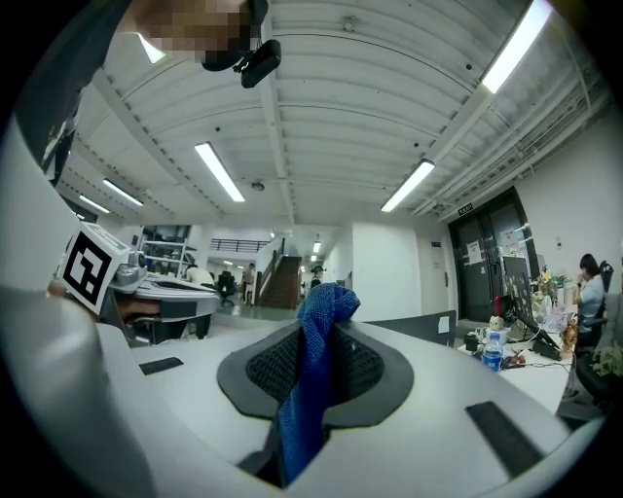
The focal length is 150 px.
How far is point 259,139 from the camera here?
1.579 m

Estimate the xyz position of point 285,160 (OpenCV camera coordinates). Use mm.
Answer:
(-484, -1253, 1930)

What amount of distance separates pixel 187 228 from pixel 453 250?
713.4 centimetres

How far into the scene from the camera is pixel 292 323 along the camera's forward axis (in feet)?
0.295

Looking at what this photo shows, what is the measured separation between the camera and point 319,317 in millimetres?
89

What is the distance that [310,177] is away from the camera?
2.313 m

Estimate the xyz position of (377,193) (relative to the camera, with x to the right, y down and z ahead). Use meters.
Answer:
(1.105, -1.004, 2.589)

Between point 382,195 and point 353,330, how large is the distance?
118.25 inches

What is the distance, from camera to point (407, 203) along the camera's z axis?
9.228 feet

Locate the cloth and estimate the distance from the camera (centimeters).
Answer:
[314,374], 7.4 centimeters

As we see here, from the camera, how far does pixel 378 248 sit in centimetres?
264.1

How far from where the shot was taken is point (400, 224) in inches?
111.69

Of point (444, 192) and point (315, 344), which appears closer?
point (315, 344)

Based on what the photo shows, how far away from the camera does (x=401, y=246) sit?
270.0 centimetres

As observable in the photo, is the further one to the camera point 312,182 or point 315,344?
point 312,182

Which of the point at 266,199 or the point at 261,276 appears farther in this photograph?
the point at 261,276

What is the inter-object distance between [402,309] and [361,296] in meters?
0.876

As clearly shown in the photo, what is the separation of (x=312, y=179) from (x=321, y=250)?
2410mm
